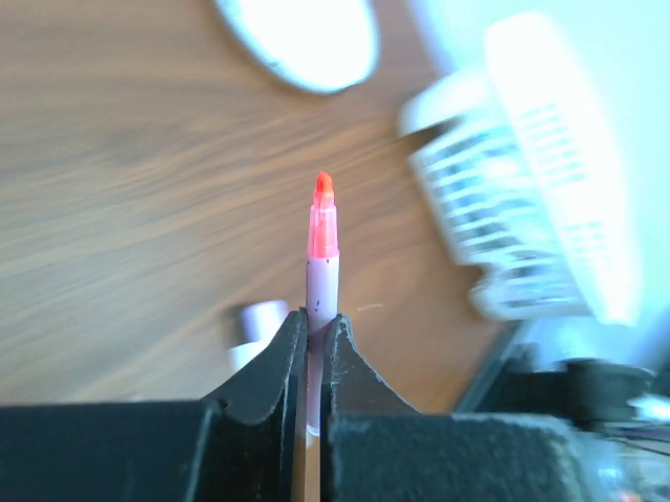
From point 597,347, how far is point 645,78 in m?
0.481

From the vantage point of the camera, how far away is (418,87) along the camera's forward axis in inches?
25.09

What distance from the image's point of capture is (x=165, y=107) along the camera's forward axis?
32.2 centimetres

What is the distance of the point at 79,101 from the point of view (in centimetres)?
27.7

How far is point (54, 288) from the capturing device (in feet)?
0.792

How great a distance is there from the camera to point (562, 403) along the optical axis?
513 mm

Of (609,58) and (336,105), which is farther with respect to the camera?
(609,58)

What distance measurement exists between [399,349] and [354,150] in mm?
235

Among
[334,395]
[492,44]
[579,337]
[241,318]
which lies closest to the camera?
[334,395]

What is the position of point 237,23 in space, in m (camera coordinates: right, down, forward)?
(-0.098, -0.217, 0.380)

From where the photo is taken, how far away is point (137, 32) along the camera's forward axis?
32.0 centimetres

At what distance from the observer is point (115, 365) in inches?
9.99

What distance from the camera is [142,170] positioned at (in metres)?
0.296

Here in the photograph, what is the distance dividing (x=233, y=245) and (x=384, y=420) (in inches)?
12.46

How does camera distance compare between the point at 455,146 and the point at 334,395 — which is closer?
the point at 334,395

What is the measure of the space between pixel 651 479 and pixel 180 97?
1.050 metres

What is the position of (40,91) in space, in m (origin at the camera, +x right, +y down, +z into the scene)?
(-0.195, -0.106, 0.261)

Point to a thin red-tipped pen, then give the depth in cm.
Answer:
(320, 235), 12.6 cm
